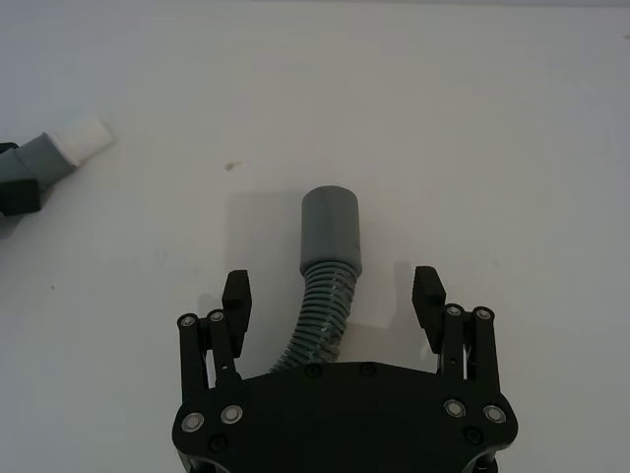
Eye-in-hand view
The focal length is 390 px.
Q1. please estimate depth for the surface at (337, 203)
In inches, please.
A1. Close to 6.4 in.

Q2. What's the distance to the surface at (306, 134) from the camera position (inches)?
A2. Approximately 8.2 in.

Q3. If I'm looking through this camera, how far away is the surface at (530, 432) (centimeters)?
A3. Around 12.9 cm.

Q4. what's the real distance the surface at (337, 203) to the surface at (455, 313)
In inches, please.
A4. Just about 2.5 in.

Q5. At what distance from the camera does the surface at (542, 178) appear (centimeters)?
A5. It's 17.9 cm away.

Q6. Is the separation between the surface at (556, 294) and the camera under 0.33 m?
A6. Yep

